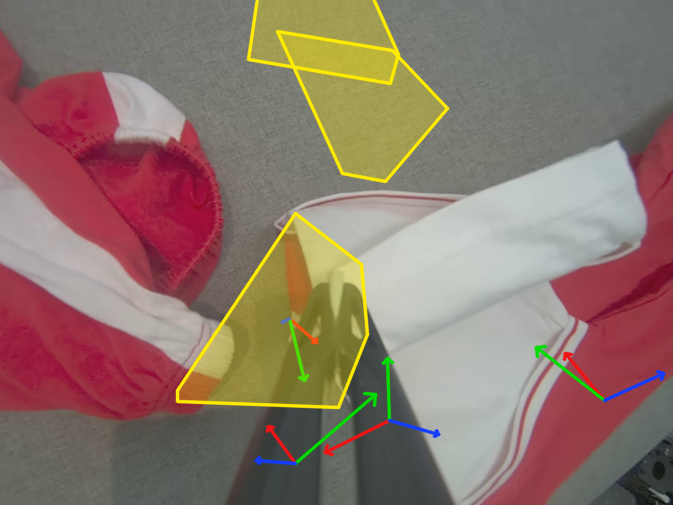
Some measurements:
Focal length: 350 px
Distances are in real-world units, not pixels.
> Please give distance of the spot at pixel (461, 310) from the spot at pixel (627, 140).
Roughly 24.1 centimetres.
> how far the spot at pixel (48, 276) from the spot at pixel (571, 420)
Roughly 26.6 centimetres.
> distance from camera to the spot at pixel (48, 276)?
Roughly 11.2 centimetres.
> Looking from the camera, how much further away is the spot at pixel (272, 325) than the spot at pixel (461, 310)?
Roughly 6.2 centimetres.
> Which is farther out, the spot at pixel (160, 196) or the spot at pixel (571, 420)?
The spot at pixel (571, 420).
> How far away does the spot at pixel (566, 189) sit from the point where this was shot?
Roughly 11.5 centimetres.
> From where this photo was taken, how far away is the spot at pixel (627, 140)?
Roughly 24.8 centimetres.
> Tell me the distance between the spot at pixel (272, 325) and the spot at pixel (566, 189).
Roughly 14.1 centimetres.
